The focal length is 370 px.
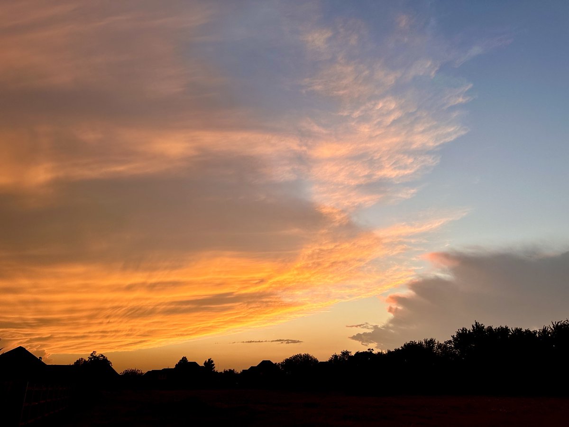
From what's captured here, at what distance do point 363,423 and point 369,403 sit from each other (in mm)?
23477

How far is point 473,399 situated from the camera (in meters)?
56.0

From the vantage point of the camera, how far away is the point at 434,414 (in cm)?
3441

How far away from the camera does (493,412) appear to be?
36.0 meters

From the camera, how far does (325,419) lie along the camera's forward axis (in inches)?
1242

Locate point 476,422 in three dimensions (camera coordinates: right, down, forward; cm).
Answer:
(1470, 1600, 2852)

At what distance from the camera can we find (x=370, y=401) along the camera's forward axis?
55.8 metres

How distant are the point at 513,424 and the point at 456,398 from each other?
38.6 metres

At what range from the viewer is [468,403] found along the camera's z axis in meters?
47.5

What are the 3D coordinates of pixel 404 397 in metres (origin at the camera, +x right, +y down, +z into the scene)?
(21.05, 32.27, 65.19)

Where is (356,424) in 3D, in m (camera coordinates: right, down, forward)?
(5.35, 15.72, 27.70)

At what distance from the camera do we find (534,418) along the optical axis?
99.6 feet

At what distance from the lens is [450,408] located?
136 ft

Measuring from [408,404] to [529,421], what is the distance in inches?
869

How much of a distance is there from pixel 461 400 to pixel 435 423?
3388cm

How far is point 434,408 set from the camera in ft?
135
